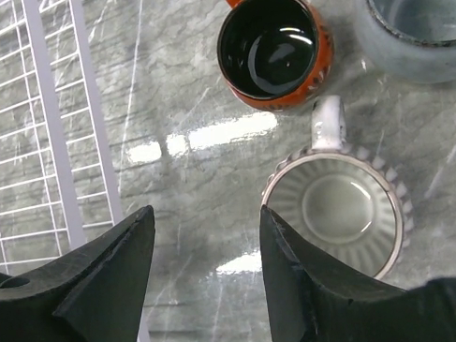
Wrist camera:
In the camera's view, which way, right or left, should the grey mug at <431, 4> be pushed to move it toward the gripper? left
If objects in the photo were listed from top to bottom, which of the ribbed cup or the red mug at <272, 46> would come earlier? the red mug
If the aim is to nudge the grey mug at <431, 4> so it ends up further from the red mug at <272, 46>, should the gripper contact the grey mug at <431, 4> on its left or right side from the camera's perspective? left
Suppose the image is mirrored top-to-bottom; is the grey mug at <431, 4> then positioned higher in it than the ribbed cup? no
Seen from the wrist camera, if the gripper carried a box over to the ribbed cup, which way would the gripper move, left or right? right
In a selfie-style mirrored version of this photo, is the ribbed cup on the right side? no
